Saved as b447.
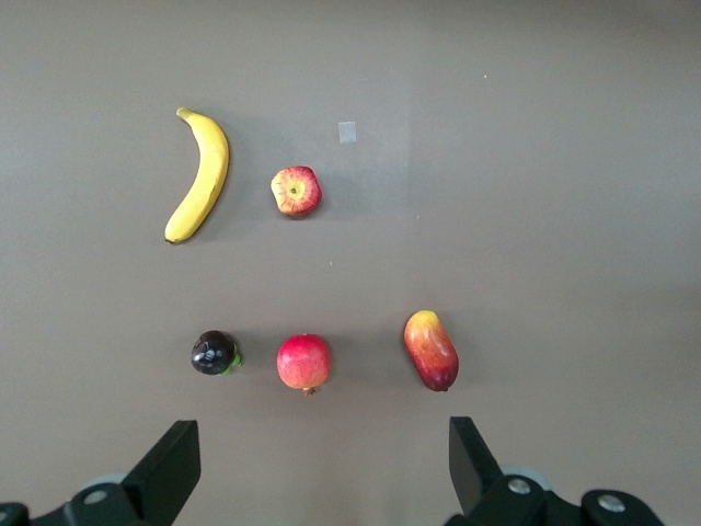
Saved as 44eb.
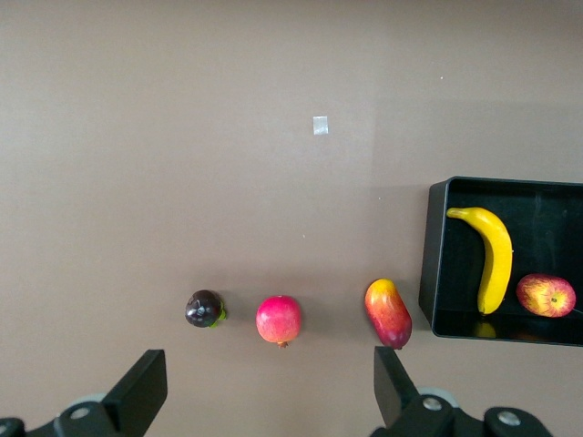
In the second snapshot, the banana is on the right.
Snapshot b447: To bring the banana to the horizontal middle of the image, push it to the right.
